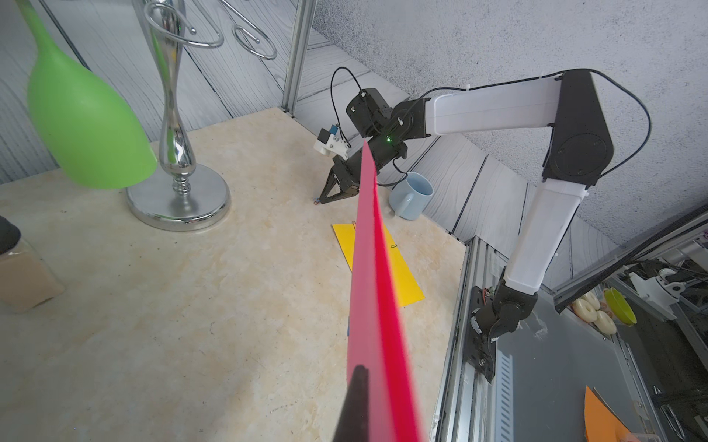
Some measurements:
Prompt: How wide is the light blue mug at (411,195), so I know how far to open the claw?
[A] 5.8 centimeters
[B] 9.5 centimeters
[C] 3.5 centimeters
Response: B

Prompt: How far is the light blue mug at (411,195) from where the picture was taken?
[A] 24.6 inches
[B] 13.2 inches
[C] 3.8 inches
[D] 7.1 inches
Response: A

